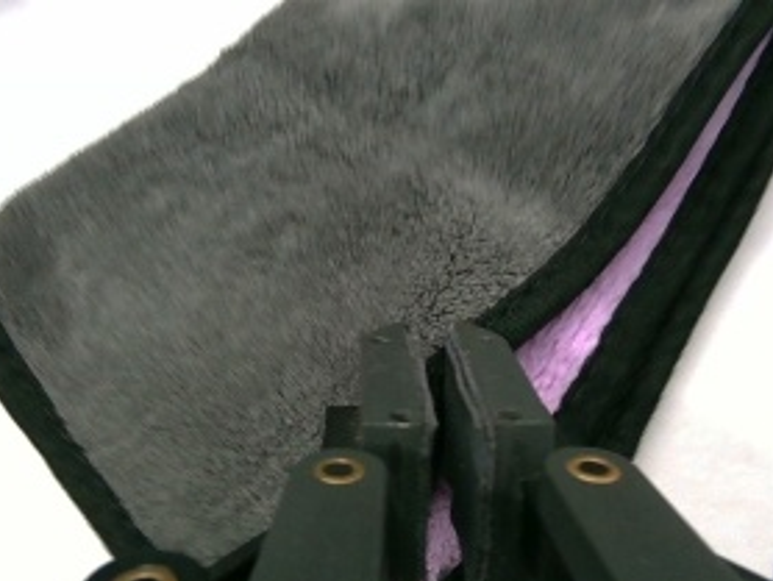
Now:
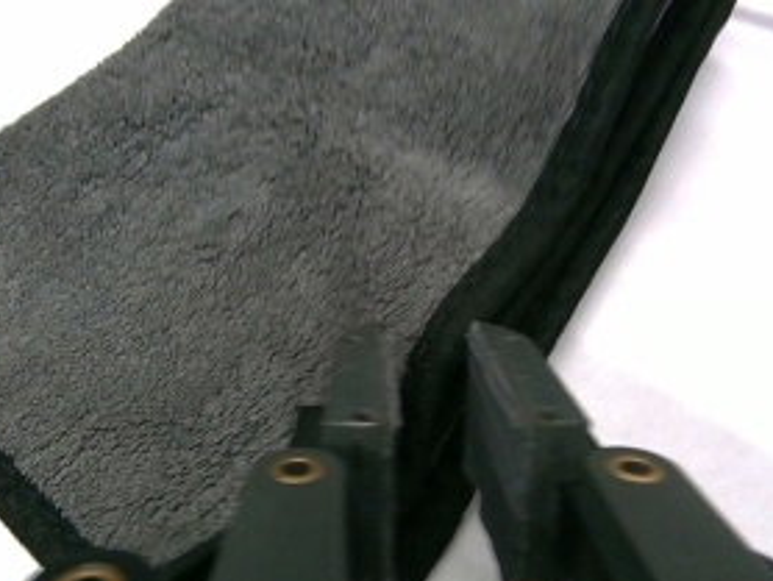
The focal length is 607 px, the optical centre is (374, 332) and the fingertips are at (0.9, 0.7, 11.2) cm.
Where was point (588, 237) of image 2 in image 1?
[700, 261]
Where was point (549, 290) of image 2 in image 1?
[665, 314]
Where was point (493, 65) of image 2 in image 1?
[567, 94]
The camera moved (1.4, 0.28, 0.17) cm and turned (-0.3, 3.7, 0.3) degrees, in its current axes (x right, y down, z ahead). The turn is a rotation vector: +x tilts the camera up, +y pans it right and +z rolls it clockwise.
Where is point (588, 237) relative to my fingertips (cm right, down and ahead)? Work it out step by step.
Match in image 1: (700, 261)
Lens distortion: small
Corrected for the turn = (700, 261) rotated by (0.3, -3.7, -0.3) degrees = (651, 259)
Shift in x = 651 - 588 = 63 px
Pixels from centre = 651 - 374 = 277 px
Depth = (focal length * move right - pixels from centre * move ahead) / shift = (607 * 1.4 - 277 * 0.17) / 63 = (849.8 - 47.09) / 63 = 802.71 / 63 = 12.7 cm
Right of the camera = (x - centre x) * depth / focal length = (588 - 374) * 12.7 / 607 = 4.5 cm
Down from the camera = (y - centre y) * depth / focal length = (237 - 332) * 12.7 / 607 = -2.0 cm
From the fingertips = (right, down, depth) - fingertips = (4.5, -2.0, 12.7) - (0.9, 0.7, 11.2) = (3.6, -2.7, 1.5) cm
Between the fingers? no
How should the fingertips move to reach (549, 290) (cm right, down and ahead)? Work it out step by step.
Match in image 1: (665, 314)
Lens distortion: small
Corrected for the turn = (665, 314) rotated by (0.3, -3.7, -0.3) degrees = (618, 310)
Shift in x = 618 - 549 = 69 px
Pixels from centre = 618 - 374 = 244 px
Depth = (focal length * move right - pixels from centre * move ahead) / shift = (607 * 1.4 - 244 * 0.17) / 69 = (849.8 - 41.48) / 69 = 808.32 / 69 = 11.7 cm
Right of the camera = (x - centre x) * depth / focal length = (549 - 374) * 11.7 / 607 = 3.4 cm
Down from the camera = (y - centre y) * depth / focal length = (290 - 332) * 11.7 / 607 = -0.8 cm
From the fingertips = (right, down, depth) - fingertips = (3.4, -0.8, 11.7) - (0.9, 0.7, 11.2) = (2.5, -1.5, 0.5) cm
Between the fingers? maybe
